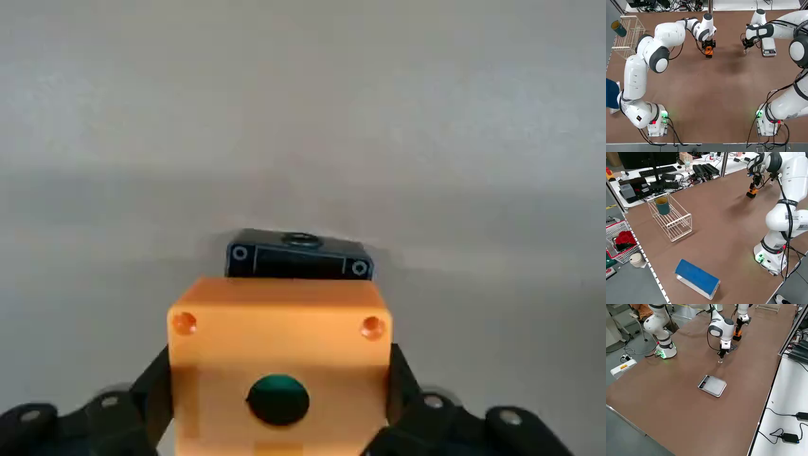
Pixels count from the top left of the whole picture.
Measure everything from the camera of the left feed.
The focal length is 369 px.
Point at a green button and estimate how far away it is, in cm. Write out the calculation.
Pixel: (279, 397)
Endpoints: (258, 380), (298, 420)
Size in pixels = √((298 − 258)² + (420 − 380)²) = 57 px
True size ≈ 2.0 cm
Depth = focal length × true size / size in pixels = 369 × 2.0 / 57 = 12.9 cm
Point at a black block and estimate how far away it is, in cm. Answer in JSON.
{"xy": [298, 258], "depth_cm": 17.3}
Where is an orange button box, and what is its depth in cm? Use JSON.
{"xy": [279, 319], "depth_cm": 12.3}
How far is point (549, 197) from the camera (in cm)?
20.1
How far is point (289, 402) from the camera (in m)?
0.128
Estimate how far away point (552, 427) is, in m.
0.229
